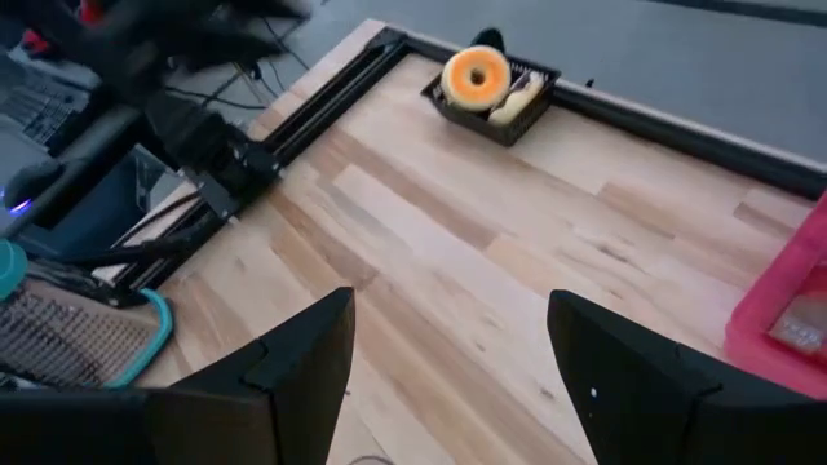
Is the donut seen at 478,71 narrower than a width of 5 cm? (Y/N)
N.
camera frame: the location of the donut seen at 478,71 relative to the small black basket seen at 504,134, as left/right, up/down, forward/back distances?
3.3 cm to the left, 8.1 cm up and 0.2 cm back.
